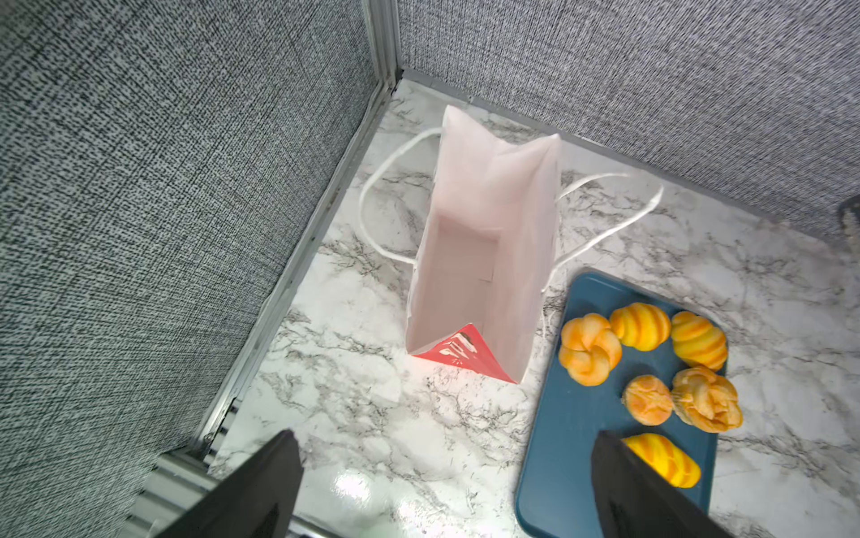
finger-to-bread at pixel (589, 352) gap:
41cm.
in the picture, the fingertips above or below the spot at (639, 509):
Above.
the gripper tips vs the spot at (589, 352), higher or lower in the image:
Lower.
